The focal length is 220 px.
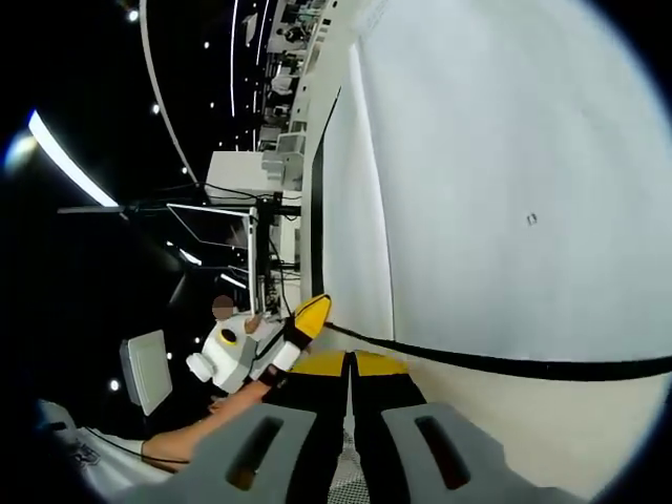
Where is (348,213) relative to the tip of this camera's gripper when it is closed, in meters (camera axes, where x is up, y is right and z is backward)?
(0.101, -0.001, -0.072)

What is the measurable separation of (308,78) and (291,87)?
7.278ft

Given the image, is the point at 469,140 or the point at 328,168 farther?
the point at 328,168

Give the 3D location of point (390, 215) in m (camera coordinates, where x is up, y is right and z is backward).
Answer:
(0.023, 0.025, -0.122)

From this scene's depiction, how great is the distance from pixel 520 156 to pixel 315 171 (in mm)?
428

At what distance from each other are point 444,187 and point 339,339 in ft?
0.633

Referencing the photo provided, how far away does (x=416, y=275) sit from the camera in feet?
0.321

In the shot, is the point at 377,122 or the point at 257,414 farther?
the point at 377,122

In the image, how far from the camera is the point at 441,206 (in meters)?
0.081

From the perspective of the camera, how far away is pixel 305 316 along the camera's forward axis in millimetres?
230

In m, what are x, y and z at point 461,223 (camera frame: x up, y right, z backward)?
(0.012, 0.042, -0.071)

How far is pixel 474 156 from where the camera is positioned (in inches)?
2.43

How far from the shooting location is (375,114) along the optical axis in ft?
0.450

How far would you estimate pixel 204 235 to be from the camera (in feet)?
2.224

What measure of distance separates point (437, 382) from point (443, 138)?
0.110 metres

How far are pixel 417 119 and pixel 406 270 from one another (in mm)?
76

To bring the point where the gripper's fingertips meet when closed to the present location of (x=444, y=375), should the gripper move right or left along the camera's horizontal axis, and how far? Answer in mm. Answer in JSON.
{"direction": "right", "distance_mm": 42}

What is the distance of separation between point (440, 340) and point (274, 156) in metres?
3.928

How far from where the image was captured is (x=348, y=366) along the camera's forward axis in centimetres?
9.9

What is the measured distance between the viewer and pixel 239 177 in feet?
12.606

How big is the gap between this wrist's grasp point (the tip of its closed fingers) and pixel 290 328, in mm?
131

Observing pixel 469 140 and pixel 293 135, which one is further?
pixel 293 135

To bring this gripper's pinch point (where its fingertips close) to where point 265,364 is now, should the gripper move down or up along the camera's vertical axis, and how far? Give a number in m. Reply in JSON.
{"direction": "down", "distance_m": 0.059}

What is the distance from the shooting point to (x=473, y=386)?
0.067 metres

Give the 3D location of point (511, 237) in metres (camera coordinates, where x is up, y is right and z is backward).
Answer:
(0.005, 0.048, -0.051)

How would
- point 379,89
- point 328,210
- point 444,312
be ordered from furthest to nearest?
point 328,210 → point 379,89 → point 444,312

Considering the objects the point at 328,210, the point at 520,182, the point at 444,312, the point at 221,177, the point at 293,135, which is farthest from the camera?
the point at 221,177
